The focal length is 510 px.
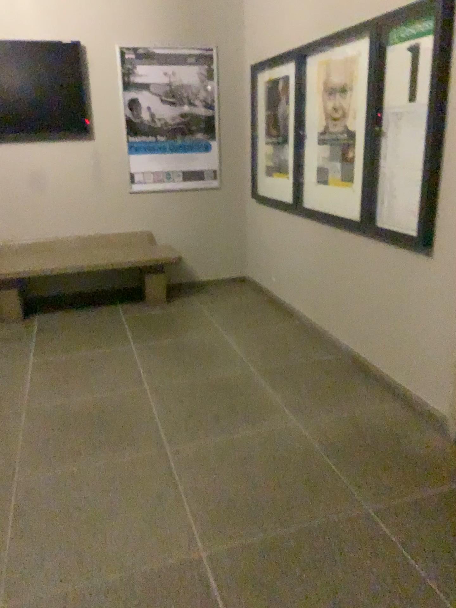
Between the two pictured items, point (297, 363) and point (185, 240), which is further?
point (185, 240)

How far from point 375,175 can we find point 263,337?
4.66 feet

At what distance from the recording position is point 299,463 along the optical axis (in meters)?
2.33

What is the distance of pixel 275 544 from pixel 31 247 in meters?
3.53

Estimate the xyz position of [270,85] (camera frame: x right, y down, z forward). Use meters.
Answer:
(0.35, -1.71, 4.11)

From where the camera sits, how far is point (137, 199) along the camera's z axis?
15.5ft

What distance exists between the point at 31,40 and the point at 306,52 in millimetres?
2255

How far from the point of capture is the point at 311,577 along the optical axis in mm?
1729

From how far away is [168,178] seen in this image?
4754 mm

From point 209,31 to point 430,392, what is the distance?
3655 mm

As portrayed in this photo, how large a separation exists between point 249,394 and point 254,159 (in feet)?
8.19

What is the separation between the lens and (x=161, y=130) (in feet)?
15.1

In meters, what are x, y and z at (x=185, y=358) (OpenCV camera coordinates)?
(-0.28, 0.41, 3.43)

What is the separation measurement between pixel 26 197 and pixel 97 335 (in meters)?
1.49

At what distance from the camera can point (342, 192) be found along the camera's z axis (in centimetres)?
326

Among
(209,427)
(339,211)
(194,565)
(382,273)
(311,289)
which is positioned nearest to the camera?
(194,565)

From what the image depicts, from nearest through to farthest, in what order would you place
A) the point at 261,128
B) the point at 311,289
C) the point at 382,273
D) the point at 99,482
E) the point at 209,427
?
1. the point at 99,482
2. the point at 209,427
3. the point at 382,273
4. the point at 311,289
5. the point at 261,128

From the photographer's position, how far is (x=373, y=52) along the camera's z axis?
2785mm

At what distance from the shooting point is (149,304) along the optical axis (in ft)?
14.7

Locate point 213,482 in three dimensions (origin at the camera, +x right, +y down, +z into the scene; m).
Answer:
(-0.06, 0.81, 2.22)

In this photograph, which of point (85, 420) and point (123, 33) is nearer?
point (85, 420)

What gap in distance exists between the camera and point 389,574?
1.71 m

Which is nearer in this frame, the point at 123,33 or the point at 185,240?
the point at 123,33
